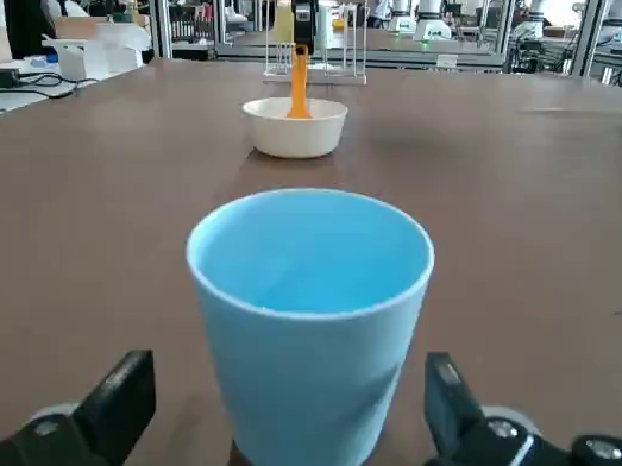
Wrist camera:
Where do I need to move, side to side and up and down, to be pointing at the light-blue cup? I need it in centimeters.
Shift 0.7 cm to the right and 2.8 cm up.
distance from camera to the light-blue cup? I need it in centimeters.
Around 11.4 cm.
